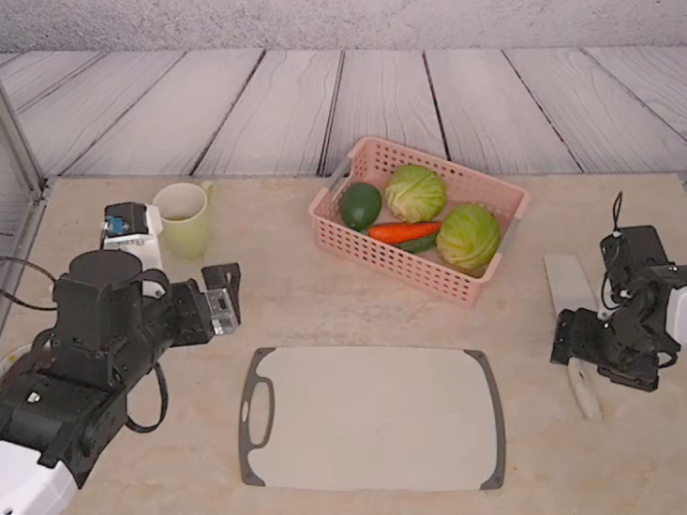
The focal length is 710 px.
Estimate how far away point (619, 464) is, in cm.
90.5
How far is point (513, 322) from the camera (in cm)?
104.9
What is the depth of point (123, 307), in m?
0.556
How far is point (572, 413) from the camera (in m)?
0.948
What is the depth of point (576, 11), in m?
1.034
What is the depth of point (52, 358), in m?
0.557
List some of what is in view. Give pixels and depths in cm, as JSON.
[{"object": "white grey-rimmed cutting board", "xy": [389, 418], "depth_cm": 95.2}, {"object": "white ceramic knife", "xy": [570, 290], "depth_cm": 108.2}, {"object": "dark green avocado", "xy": [359, 207], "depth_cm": 114.9}, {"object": "orange carrot", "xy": [388, 234], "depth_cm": 112.8}, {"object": "pink plastic basket", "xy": [368, 161], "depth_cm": 121.6}]
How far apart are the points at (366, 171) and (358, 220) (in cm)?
12.7
